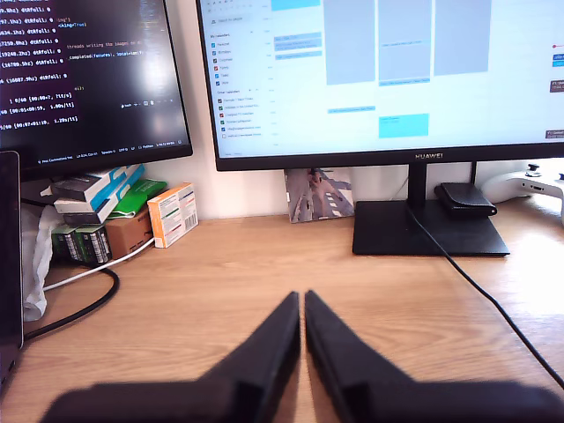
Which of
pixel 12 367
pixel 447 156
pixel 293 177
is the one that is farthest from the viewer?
pixel 293 177

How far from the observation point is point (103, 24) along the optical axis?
49.9 centimetres

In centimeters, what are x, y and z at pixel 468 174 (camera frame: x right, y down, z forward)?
(29.0, -5.6, 63.3)

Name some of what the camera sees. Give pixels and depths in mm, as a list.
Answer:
- black stand [430, 239]: 515 mm

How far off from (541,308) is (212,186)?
480 mm

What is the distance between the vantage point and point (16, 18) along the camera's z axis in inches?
17.88

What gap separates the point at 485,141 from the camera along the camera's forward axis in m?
0.462

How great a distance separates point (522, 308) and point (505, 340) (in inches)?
2.17

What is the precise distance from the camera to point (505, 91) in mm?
440

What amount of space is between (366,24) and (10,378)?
50.0 centimetres

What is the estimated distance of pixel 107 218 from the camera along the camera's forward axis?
1.857 ft

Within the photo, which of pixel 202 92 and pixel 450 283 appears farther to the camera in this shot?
pixel 202 92

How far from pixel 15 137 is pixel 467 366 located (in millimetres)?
542

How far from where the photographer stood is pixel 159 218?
57.5 centimetres

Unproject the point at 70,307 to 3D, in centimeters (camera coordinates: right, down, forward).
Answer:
(-24.7, 11.2, 46.3)

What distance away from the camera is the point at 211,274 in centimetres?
50.1

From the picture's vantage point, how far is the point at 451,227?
1.763 ft

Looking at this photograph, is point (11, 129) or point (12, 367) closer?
point (12, 367)
